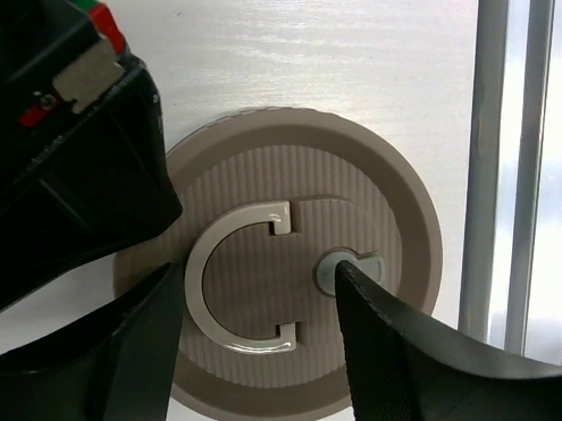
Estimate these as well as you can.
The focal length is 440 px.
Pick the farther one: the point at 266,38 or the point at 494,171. The point at 494,171
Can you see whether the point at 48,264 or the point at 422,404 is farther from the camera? The point at 48,264
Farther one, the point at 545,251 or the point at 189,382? The point at 545,251
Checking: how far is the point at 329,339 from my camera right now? Approximately 162 millimetres
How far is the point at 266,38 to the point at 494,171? Approximately 104 millimetres
